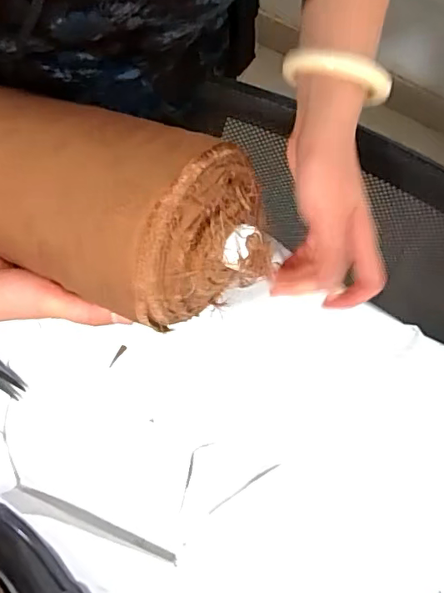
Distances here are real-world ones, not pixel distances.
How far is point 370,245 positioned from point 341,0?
0.548 ft

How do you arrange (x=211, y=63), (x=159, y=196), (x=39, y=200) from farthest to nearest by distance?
(x=211, y=63) > (x=39, y=200) > (x=159, y=196)

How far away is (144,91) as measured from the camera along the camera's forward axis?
19.97 inches

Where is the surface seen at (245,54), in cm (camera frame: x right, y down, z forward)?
(2.7, -28.0, 58.6)

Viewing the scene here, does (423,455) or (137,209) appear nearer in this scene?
(137,209)

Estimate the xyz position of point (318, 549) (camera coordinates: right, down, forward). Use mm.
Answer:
(99, 260, 537)

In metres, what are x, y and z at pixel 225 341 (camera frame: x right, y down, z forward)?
(0.003, 0.050, 0.575)

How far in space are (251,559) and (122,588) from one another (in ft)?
0.441

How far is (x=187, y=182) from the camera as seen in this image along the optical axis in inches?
11.80

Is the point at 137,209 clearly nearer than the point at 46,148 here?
Yes

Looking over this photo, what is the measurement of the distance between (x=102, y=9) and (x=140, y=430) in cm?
41.6

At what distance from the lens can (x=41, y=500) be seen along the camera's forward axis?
1.736 feet

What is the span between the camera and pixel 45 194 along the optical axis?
0.322 meters

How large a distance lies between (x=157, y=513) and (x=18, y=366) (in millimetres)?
216

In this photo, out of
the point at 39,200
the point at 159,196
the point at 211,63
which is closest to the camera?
the point at 159,196

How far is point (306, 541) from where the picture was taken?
0.538m

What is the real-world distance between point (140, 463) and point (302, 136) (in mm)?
372

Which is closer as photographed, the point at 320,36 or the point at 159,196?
the point at 159,196

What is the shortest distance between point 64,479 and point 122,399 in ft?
0.326

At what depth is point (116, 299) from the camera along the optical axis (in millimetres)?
328

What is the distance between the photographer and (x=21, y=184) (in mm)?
330

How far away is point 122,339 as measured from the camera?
1.848 ft

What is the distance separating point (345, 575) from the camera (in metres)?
0.534
